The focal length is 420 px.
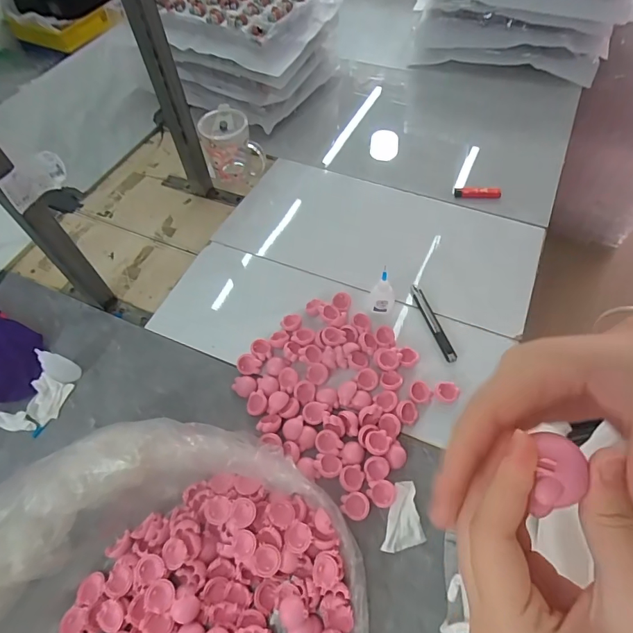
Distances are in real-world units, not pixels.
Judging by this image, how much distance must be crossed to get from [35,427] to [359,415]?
1.404 feet

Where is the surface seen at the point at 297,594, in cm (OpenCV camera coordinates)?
(-2.0, 28.8, 44.0)

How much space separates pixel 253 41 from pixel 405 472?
74.7 cm

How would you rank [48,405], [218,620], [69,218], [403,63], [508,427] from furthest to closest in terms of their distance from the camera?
1. [403,63]
2. [69,218]
3. [48,405]
4. [218,620]
5. [508,427]

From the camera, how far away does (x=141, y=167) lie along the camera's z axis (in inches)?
33.45

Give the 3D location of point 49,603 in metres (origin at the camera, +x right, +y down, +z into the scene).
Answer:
(-0.285, 0.307, 0.454)

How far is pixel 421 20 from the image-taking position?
97.7cm

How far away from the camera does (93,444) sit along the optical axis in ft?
1.507

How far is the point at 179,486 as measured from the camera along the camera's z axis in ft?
1.674

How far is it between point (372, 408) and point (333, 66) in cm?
79.0

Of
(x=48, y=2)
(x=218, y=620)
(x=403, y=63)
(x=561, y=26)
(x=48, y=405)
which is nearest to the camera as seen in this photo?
(x=218, y=620)

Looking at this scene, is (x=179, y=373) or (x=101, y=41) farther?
(x=101, y=41)

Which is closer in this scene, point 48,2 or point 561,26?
point 561,26

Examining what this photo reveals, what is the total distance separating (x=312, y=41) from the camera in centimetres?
83.5

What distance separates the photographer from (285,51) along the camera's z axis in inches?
30.80

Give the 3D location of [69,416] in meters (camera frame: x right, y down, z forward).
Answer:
(-0.334, 0.136, 0.574)

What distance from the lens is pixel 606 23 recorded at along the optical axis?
0.864m

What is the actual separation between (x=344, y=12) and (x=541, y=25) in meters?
0.526

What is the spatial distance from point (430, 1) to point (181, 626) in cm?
116.7

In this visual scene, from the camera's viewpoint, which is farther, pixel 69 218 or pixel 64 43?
pixel 64 43

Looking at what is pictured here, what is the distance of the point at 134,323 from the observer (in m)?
0.653

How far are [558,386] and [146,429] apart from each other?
1.412 feet

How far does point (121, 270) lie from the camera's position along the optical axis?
0.713 meters
